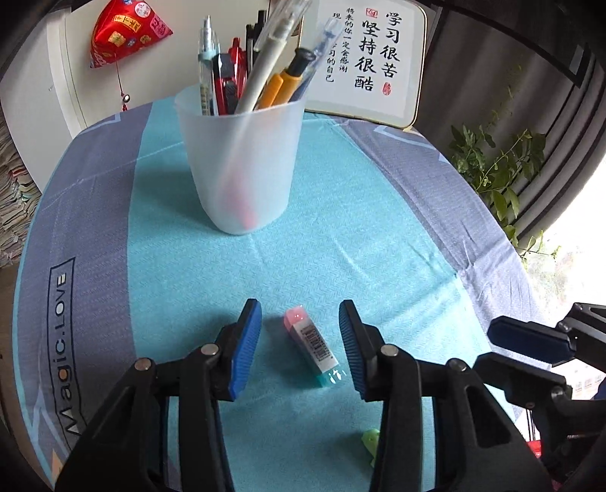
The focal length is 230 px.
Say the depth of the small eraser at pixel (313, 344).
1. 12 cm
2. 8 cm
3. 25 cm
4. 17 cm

1

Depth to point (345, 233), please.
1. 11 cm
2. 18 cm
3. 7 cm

2

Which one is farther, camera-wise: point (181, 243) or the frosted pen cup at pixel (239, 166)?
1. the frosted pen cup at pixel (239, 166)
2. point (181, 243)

2

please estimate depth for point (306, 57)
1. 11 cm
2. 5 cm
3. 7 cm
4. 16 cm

3

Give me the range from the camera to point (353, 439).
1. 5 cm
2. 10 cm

2

